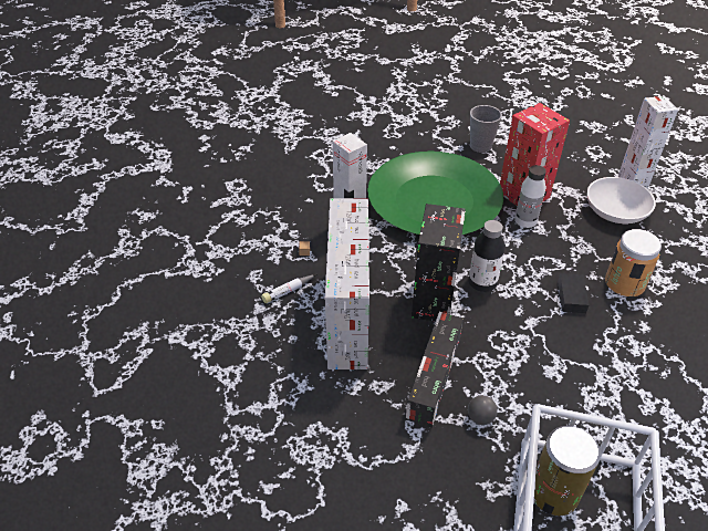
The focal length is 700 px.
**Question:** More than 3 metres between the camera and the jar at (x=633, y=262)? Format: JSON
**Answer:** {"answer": false}

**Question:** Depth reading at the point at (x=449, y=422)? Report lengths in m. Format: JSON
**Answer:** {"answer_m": 1.03}

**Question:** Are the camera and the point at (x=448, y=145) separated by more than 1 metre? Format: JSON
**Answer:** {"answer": true}

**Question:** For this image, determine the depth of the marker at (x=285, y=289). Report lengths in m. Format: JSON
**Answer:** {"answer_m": 1.20}

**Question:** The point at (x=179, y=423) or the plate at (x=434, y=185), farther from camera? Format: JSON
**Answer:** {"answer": "plate at (x=434, y=185)"}

